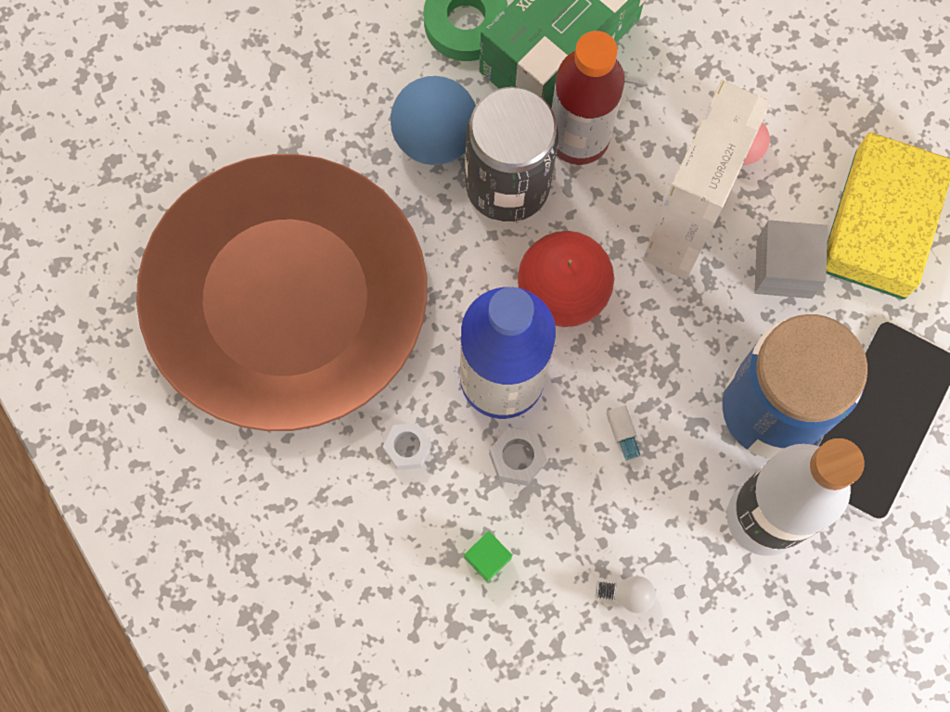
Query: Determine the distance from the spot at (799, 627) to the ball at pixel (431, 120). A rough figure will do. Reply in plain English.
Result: Somewhere around 478 mm.
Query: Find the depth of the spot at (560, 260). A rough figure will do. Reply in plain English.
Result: Roughly 1137 mm from the viewpoint.
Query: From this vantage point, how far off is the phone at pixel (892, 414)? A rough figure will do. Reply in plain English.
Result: Roughly 1173 mm from the viewpoint.
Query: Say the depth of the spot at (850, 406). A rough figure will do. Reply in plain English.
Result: I'd estimate 1041 mm.
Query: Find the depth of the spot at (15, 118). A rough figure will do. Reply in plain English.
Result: Looks like 1234 mm.
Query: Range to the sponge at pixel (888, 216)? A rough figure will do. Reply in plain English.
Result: Estimated at 1182 mm.
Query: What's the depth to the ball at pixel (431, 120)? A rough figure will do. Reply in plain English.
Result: 1166 mm from the camera.
